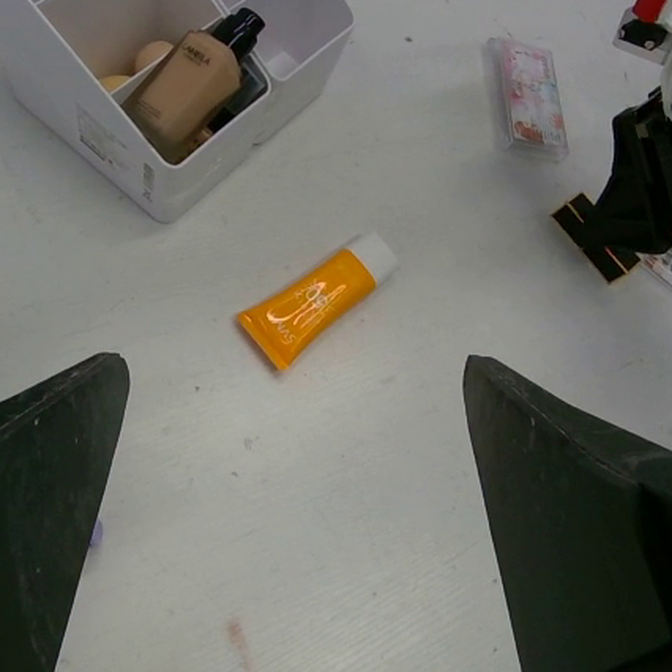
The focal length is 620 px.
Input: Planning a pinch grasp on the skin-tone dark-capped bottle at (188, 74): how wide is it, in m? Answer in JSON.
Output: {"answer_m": 0.042}
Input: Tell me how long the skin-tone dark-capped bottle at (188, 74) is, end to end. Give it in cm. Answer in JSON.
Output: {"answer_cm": 9.6}
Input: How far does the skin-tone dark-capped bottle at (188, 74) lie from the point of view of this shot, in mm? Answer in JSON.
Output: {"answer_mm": 342}
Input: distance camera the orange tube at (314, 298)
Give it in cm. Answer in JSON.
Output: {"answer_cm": 40.0}
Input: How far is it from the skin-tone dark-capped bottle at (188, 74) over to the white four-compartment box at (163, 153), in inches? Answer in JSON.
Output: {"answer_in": 1.8}
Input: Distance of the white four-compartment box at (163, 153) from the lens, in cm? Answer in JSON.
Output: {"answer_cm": 35.5}
